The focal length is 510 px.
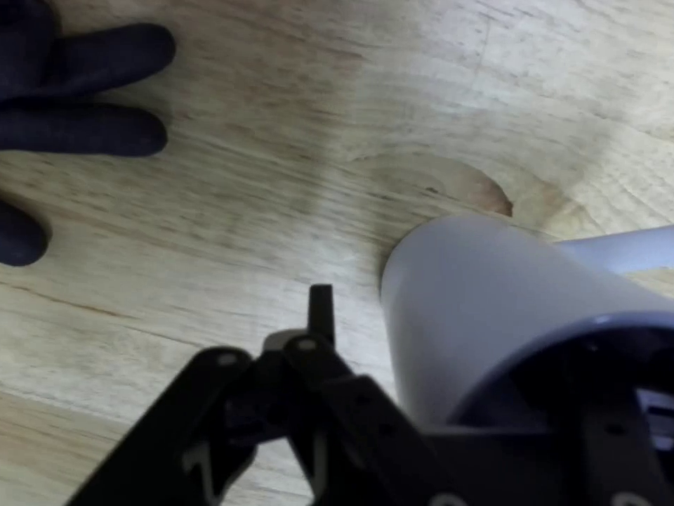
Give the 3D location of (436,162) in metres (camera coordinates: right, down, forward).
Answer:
(0.042, -0.038, 0.220)

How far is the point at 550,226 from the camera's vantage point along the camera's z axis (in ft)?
0.756

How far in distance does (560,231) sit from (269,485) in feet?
0.621

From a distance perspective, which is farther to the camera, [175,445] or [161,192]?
[161,192]

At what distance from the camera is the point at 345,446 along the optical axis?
0.088m

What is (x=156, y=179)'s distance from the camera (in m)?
0.216

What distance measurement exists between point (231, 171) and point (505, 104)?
0.117 meters

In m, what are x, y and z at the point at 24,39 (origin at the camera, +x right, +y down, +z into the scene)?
(-0.111, -0.076, 0.182)

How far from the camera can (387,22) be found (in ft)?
0.667

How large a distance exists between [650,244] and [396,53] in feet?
0.383

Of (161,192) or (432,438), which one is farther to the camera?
(161,192)

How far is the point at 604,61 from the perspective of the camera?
0.694 feet

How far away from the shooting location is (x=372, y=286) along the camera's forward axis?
0.234 metres

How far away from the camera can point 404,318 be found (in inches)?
6.81

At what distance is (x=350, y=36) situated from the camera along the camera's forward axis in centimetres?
20.4

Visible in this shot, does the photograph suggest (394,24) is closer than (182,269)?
Yes

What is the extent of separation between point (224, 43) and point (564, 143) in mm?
146

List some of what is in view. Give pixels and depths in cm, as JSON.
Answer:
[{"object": "mug", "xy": [477, 294], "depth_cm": 14.1}]
